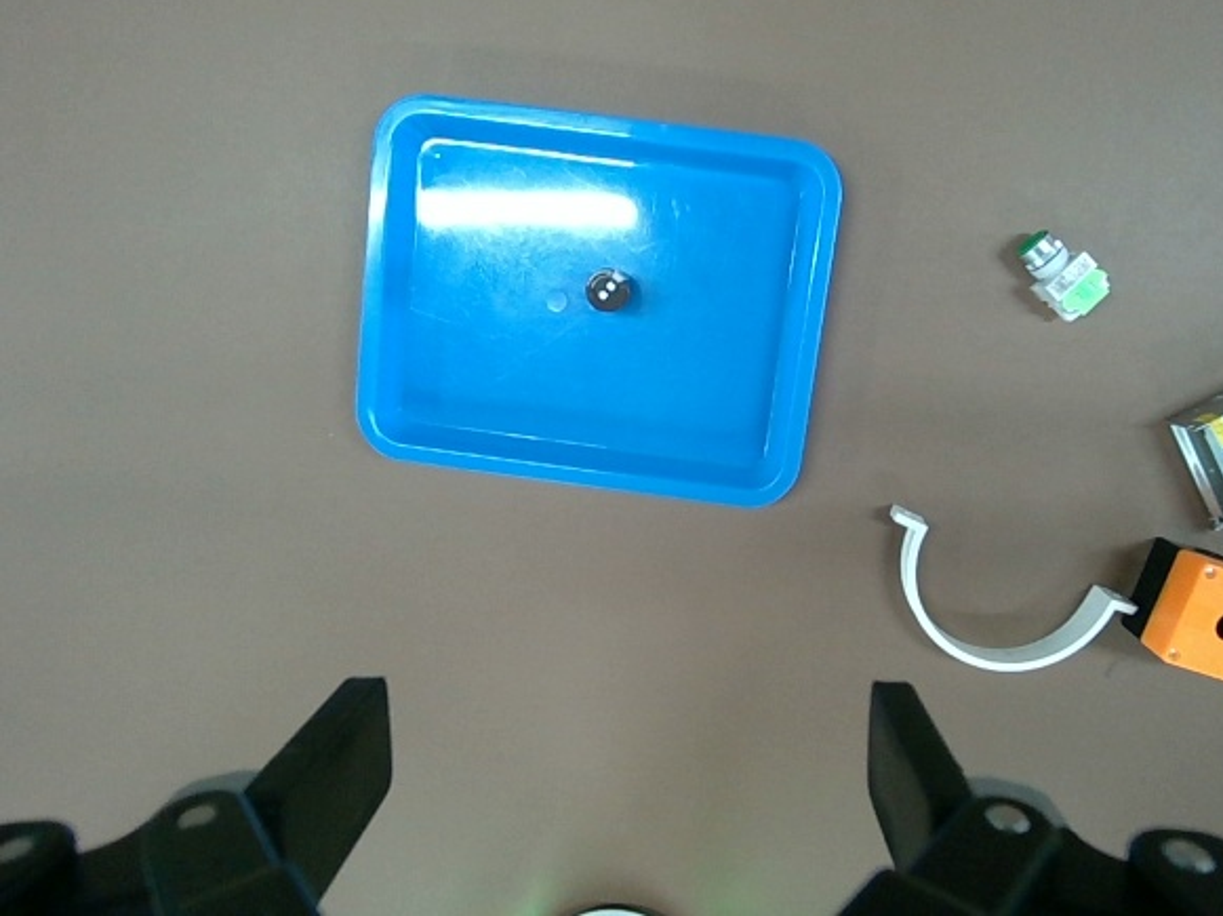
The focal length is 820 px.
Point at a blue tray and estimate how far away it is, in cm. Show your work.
Position in the image: (502, 367)
Endpoints: (366, 269), (819, 329)
Span in the image = √((819 - 366)² + (329 - 269)²) = 457 px
Actual span ≈ 33.1 cm
Depth = focal length × actual span / span in the image = 820 × 33.1 / 457 = 59.4 cm
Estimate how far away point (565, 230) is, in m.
0.605
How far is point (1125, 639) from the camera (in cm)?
64.0
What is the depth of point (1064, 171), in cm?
58.5
